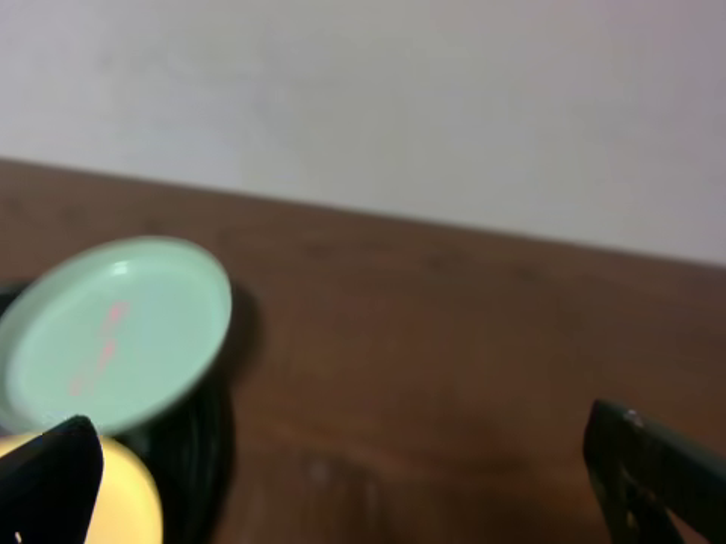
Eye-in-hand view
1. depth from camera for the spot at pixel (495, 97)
~52.0 cm
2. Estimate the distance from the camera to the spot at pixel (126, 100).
~59.4 cm
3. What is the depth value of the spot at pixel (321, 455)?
~33.0 cm
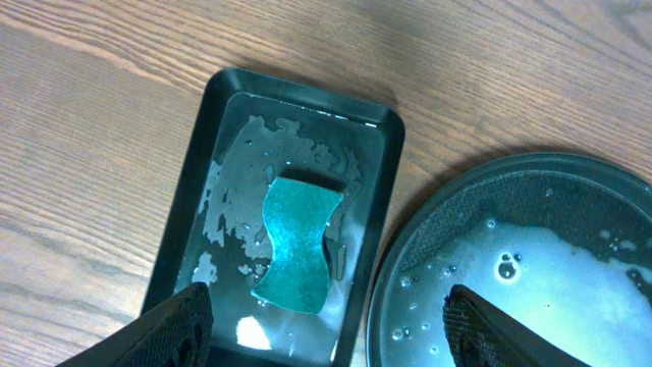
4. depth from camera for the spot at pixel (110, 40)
~34.7 cm
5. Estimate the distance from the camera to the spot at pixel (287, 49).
~35.3 cm
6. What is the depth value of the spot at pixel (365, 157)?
~34.4 cm
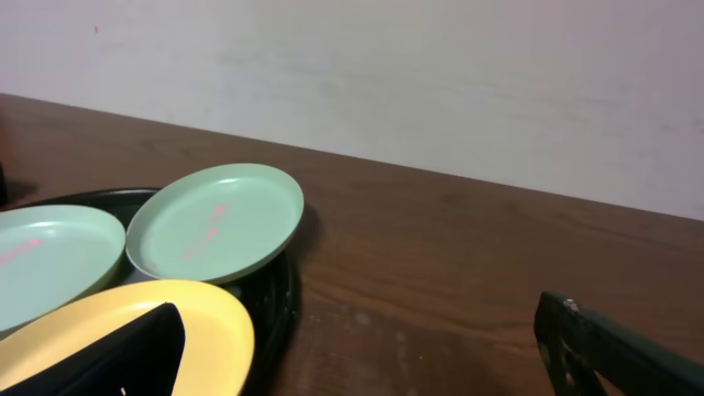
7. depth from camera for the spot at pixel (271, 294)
~33.1 cm
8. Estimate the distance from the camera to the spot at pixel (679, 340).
~32.9 cm
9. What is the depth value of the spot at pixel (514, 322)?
~33.2 cm
